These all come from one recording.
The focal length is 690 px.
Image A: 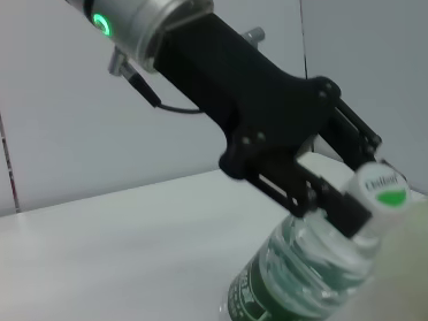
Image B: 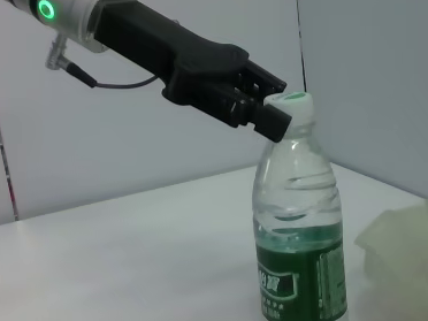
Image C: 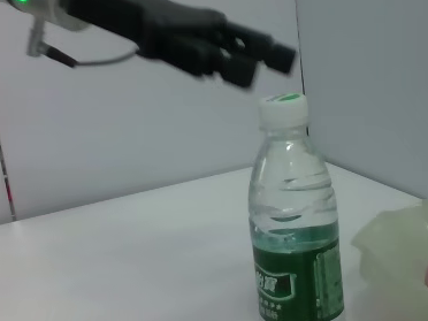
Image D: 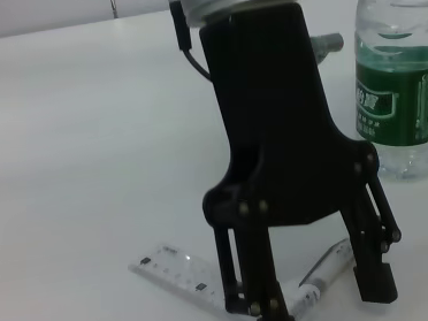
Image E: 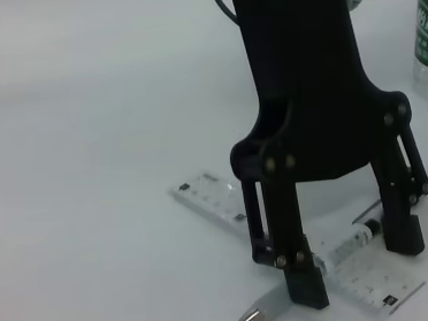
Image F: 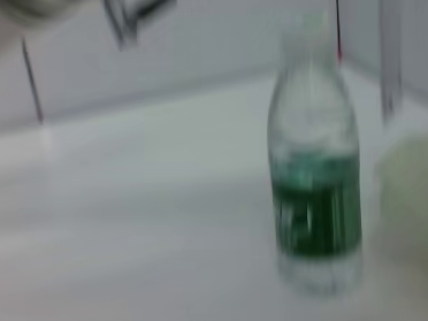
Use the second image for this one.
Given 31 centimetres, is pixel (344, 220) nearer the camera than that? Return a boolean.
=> false
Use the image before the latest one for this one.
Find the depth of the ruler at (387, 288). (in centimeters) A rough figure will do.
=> About 33 centimetres from the camera.
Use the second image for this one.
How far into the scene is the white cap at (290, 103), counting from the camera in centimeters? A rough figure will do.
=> 44 centimetres.
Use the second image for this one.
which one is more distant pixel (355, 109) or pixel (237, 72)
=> pixel (355, 109)
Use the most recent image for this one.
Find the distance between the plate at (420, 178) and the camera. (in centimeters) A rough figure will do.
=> I'd say 53 centimetres.
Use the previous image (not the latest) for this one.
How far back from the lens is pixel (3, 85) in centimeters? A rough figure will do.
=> It's about 54 centimetres away.
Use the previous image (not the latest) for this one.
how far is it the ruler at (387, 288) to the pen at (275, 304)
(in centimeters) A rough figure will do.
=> Around 5 centimetres.
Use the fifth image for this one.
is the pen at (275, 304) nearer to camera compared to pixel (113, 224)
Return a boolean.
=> true
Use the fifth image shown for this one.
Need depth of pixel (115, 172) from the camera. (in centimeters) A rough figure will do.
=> Close to 43 centimetres.
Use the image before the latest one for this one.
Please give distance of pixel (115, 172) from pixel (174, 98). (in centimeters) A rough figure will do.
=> Estimated: 9 centimetres.
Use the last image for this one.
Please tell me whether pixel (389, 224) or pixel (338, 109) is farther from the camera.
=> The farther one is pixel (389, 224).
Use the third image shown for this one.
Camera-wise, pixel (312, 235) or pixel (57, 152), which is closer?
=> Pixel (312, 235) sits closer.
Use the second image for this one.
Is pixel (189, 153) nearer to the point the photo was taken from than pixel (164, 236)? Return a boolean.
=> false
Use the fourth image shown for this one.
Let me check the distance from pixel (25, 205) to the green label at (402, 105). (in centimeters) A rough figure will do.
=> That's roughly 27 centimetres.
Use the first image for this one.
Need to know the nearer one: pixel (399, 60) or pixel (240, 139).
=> Pretty sure it's pixel (240, 139).
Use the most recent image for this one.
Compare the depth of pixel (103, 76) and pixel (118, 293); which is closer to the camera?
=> I'd say pixel (118, 293).
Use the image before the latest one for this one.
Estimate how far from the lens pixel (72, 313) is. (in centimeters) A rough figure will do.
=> The camera is 34 centimetres from pixel (72, 313).
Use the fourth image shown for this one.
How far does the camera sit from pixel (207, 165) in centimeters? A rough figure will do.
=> Close to 52 centimetres.
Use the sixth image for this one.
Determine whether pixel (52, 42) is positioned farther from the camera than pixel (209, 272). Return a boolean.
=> true
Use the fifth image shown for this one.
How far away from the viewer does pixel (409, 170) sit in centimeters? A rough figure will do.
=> Roughly 33 centimetres from the viewpoint.
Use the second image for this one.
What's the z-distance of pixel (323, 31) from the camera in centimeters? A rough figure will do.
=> Maybe 89 centimetres.
